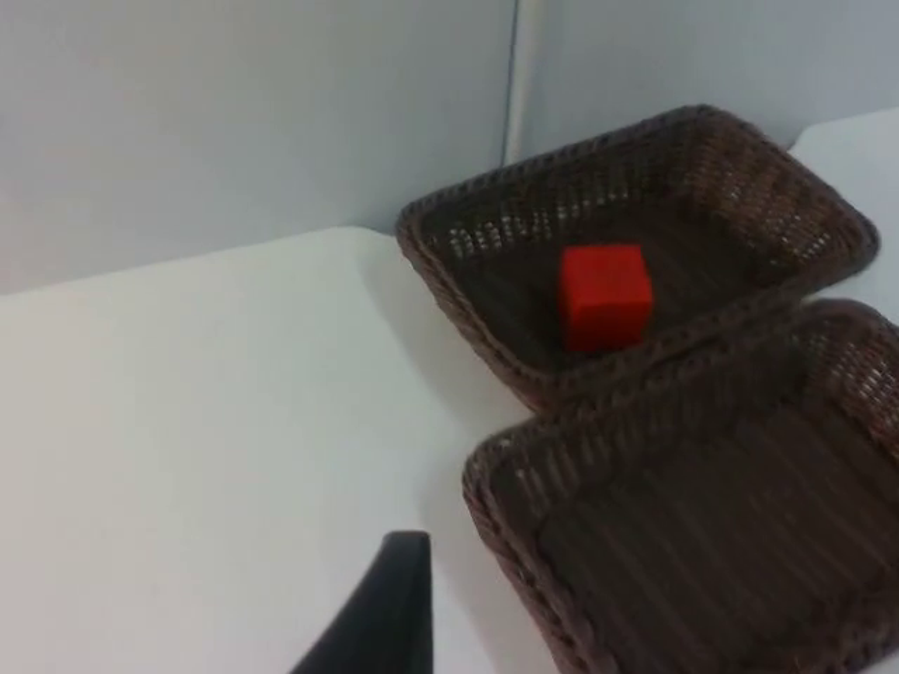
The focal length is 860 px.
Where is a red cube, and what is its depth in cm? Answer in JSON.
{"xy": [604, 294], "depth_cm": 53.9}
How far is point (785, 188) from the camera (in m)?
0.623
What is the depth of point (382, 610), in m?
0.090
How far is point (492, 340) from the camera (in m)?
0.508
